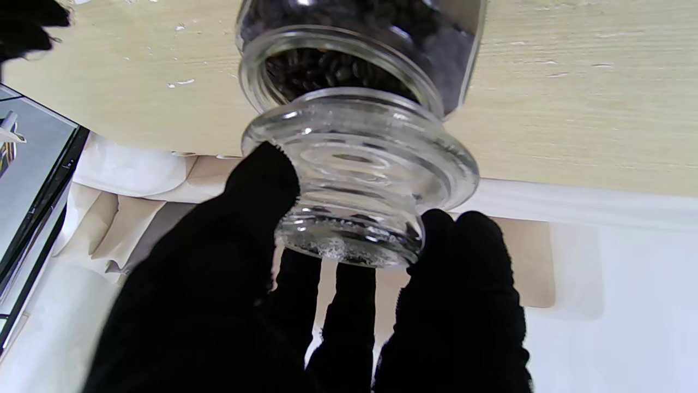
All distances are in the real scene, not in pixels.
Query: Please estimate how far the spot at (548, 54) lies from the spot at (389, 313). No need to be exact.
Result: Approx. 32 centimetres
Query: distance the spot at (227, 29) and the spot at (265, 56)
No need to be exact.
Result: Approx. 23 centimetres
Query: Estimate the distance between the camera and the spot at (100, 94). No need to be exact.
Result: Approx. 53 centimetres
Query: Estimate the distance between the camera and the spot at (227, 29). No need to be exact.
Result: Approx. 31 centimetres
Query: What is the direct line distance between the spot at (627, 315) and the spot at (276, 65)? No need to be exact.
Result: Approx. 44 centimetres
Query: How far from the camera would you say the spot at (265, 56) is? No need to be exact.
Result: Approx. 12 centimetres
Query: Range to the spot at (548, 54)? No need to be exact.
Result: Approx. 24 centimetres
